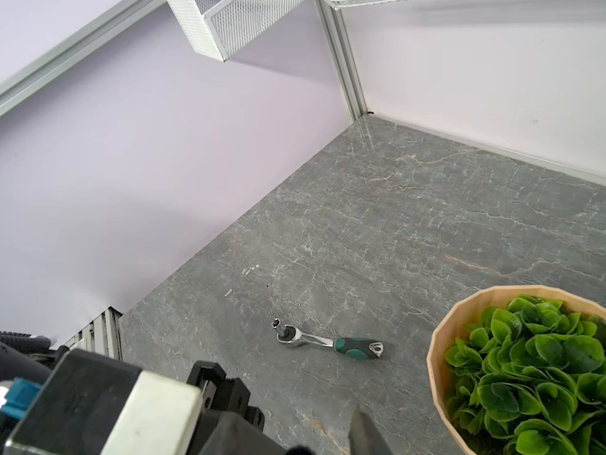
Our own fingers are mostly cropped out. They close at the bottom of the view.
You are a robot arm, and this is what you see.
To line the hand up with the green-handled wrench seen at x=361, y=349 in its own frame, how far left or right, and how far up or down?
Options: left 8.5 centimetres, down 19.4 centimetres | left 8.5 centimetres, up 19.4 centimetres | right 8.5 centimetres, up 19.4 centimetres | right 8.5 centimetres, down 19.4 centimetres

right 8.5 centimetres, down 19.4 centimetres

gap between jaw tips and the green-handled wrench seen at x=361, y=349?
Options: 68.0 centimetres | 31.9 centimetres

31.9 centimetres

